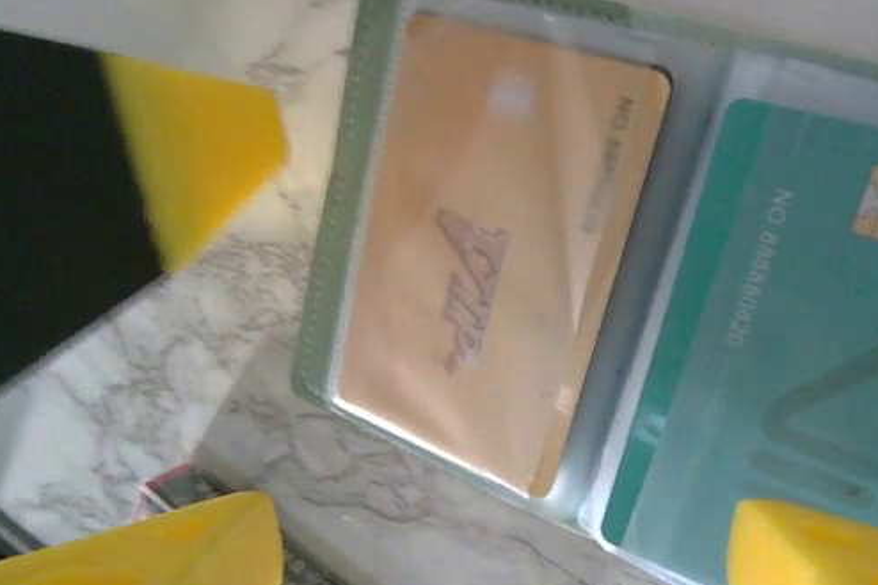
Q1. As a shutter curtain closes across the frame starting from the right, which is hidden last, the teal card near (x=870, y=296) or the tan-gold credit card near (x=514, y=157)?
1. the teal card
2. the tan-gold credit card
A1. 2

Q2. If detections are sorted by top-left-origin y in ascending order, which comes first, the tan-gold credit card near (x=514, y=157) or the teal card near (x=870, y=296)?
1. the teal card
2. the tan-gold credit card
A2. 2

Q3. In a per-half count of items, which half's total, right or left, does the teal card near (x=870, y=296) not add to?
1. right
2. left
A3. 2

